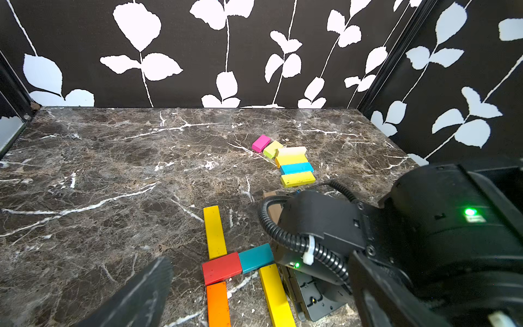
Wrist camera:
Query: By how much should the gripper move forward to bring its tips level with the plain yellow block at <302, 178> in centimetres? Just the number.
Result: 33.3
Query: How far would the fingers have to move in a straight line to touch the red block at <224, 267> in centimetres? Just the number.
Result: 23.6
Query: How far apart sideways are the gripper tips and the plain yellow block at <302, 178>, and in what direction in centimetres? Just the number. Use signs: + is left.
Result: -11.7
